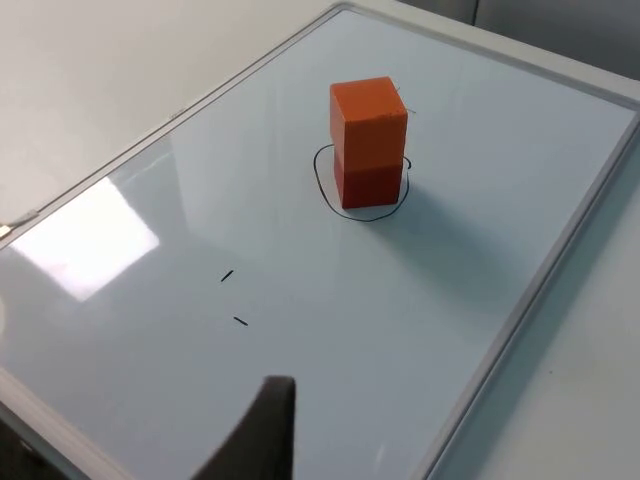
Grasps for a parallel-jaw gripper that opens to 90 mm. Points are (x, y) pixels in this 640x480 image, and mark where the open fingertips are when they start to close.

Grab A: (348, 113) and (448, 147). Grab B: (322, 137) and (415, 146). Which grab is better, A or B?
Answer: B

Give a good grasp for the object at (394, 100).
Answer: [[316, 139], [422, 132]]

